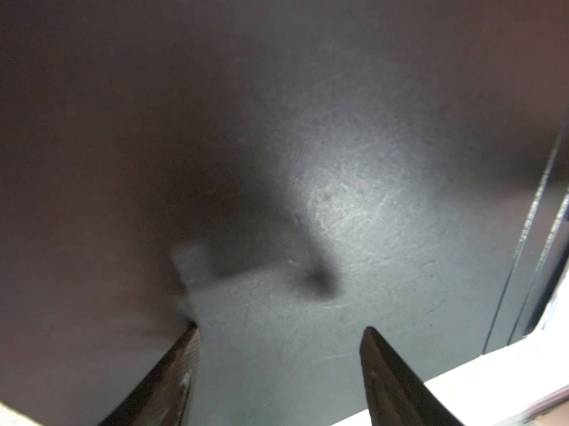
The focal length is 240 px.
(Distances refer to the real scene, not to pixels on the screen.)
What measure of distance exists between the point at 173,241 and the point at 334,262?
60mm

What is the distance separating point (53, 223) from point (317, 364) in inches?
4.93

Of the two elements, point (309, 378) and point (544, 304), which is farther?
point (544, 304)

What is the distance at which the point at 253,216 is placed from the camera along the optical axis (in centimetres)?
7.6

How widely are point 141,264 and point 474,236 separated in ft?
0.455

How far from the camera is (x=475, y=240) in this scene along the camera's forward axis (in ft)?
0.380

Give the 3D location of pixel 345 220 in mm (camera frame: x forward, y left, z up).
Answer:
(88, -22, -3)

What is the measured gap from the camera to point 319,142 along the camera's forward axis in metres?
0.072

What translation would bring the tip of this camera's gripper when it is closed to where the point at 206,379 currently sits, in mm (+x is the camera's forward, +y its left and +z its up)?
(12, 31, -20)

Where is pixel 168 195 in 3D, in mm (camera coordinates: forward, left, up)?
(66, 33, 5)

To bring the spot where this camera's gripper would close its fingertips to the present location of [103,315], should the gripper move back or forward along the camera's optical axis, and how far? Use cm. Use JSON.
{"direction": "back", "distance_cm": 1.7}

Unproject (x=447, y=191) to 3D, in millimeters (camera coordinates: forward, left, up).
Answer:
(96, -64, 8)

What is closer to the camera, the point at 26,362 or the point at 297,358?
the point at 26,362

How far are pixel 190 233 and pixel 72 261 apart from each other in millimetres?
33

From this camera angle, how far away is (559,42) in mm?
79

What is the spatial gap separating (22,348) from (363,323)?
0.436 feet

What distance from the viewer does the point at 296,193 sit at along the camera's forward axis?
0.077 metres

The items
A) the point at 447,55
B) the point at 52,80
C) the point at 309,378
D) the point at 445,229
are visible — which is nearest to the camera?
the point at 52,80

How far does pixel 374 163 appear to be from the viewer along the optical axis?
81mm

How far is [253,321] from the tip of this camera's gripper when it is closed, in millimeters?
12

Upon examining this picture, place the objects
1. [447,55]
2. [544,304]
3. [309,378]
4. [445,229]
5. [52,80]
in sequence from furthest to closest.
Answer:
1. [544,304]
2. [309,378]
3. [445,229]
4. [447,55]
5. [52,80]

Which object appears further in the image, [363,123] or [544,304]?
[544,304]

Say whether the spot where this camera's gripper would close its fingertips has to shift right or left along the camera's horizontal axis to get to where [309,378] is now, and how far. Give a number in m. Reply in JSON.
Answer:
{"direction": "right", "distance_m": 0.018}

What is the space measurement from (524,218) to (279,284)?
12.2 cm

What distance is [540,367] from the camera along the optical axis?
242mm

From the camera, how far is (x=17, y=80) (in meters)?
0.047

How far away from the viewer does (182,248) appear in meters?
0.074
